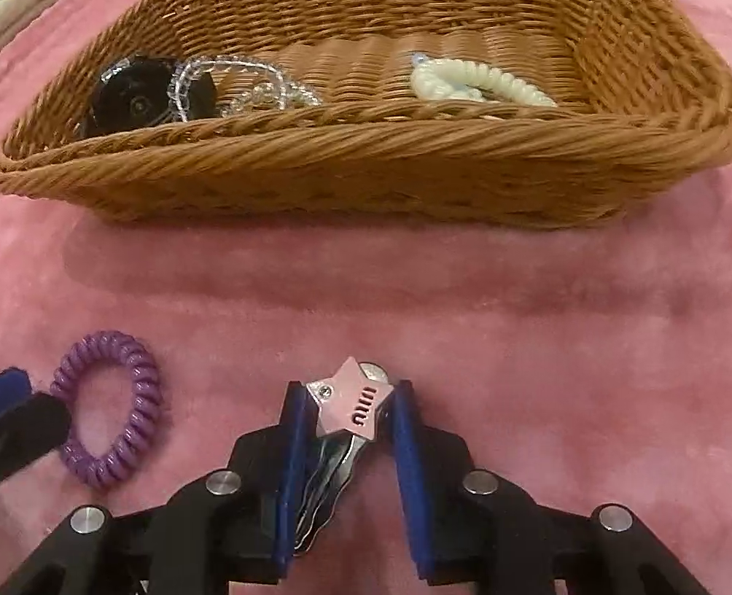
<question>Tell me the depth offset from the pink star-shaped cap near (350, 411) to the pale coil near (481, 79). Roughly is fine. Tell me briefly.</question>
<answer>Something like 0.04 m.</answer>
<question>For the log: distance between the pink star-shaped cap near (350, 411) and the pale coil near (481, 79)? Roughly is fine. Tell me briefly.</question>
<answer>Close to 0.13 m.</answer>
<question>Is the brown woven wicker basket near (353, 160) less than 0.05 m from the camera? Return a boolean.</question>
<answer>False</answer>
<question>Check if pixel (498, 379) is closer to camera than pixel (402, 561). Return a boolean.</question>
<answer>False</answer>
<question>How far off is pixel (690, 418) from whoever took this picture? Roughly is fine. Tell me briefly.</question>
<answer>Depth: 0.10 m.</answer>
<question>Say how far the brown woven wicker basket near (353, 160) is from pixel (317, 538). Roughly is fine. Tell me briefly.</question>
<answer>Just about 0.09 m.</answer>
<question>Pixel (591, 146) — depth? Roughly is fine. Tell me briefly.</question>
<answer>Roughly 0.09 m from the viewpoint.</answer>
